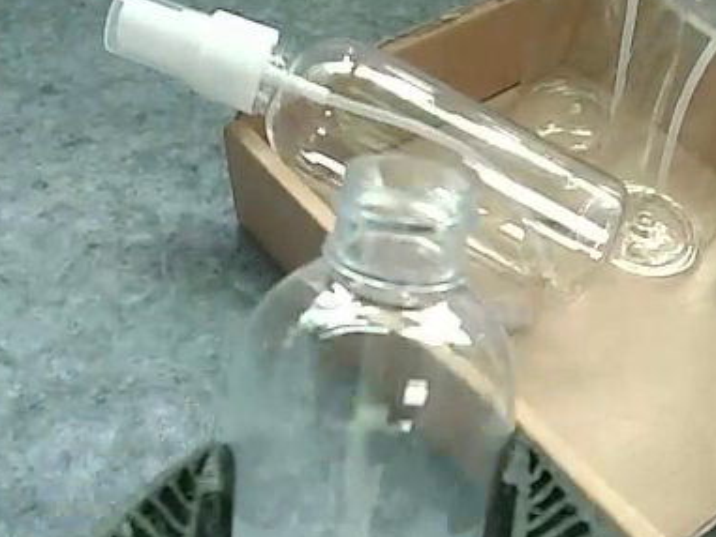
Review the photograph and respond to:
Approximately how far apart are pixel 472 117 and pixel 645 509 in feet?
0.362

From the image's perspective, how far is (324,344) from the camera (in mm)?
116

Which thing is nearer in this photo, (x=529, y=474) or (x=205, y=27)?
(x=529, y=474)

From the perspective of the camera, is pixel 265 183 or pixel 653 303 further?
pixel 653 303

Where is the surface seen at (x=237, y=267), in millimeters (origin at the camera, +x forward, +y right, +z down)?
(253, -36, 0)

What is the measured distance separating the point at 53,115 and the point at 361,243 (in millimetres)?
207

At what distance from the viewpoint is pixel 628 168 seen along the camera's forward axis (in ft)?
0.922

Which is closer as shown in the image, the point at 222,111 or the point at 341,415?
the point at 341,415

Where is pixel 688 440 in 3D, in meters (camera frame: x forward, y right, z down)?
(0.227, 0.089, 0.046)

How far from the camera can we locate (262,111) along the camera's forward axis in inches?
8.97

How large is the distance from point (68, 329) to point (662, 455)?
0.165 metres

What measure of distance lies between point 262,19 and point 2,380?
172 millimetres

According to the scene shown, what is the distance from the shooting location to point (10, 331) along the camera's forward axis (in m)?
0.234

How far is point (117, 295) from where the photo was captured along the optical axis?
24.4 centimetres

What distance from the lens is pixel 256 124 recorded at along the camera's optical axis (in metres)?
0.233

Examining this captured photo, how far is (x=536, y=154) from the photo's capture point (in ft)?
0.740

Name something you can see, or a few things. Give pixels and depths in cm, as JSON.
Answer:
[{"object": "uncapped bottle", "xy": [363, 421], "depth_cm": 11.5}]

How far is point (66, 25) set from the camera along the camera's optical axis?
0.318 m
